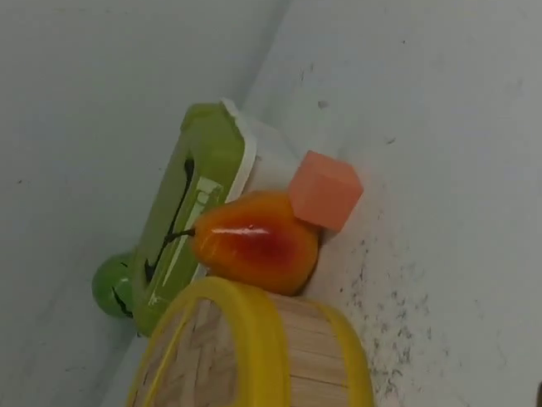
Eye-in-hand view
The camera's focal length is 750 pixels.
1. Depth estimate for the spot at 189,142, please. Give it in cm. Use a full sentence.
The spot at 189,142 lies at roughly 62.7 centimeters from the camera.
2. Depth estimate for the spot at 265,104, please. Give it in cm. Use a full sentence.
The spot at 265,104 lies at roughly 75.7 centimeters from the camera.
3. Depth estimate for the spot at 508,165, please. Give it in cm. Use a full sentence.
The spot at 508,165 lies at roughly 36.4 centimeters from the camera.
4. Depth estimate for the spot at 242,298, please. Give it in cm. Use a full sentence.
The spot at 242,298 lies at roughly 44.2 centimeters from the camera.
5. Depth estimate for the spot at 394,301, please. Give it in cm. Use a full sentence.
The spot at 394,301 lies at roughly 42.5 centimeters from the camera.
